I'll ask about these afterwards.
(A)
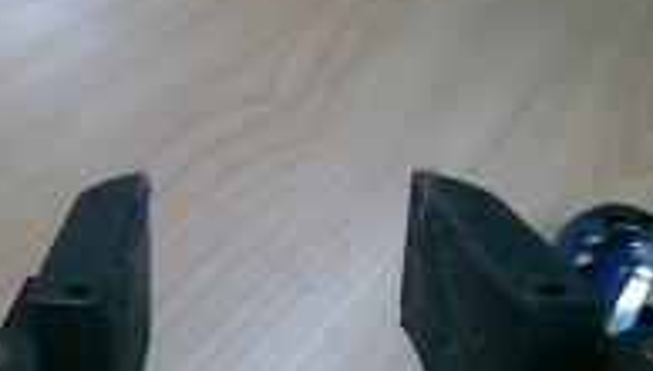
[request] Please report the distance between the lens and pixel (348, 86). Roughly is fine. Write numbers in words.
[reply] eleven inches
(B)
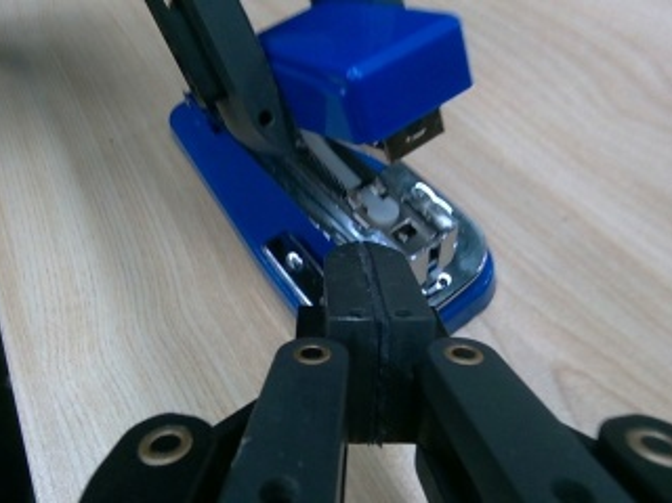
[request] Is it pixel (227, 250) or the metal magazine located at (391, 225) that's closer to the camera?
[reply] the metal magazine located at (391, 225)
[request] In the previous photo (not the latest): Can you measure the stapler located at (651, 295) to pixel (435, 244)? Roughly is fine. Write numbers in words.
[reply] five inches
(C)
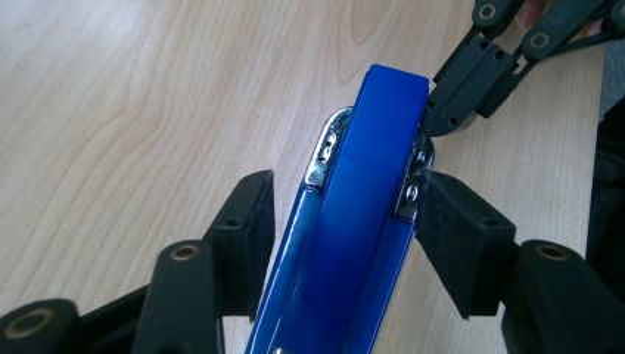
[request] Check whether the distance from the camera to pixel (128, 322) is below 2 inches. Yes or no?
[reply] no
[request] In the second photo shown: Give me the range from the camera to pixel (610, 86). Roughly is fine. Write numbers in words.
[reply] seven inches
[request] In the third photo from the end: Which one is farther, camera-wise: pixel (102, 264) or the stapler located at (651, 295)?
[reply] the stapler located at (651, 295)
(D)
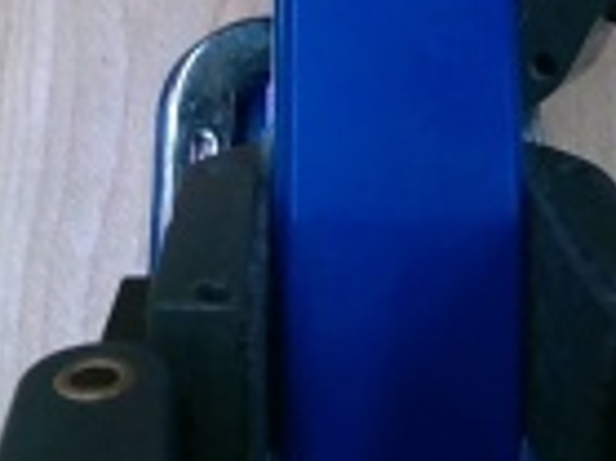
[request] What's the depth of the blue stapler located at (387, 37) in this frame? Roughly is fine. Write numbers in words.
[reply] three inches
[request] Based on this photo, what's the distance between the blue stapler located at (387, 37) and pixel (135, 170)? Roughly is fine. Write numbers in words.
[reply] three inches
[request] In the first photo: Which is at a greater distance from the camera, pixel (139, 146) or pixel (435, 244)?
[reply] pixel (139, 146)
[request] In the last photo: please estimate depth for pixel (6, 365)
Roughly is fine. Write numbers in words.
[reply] five inches
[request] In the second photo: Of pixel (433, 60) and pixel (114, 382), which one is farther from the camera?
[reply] pixel (114, 382)
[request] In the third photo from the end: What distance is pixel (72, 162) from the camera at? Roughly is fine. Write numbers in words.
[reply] seven inches
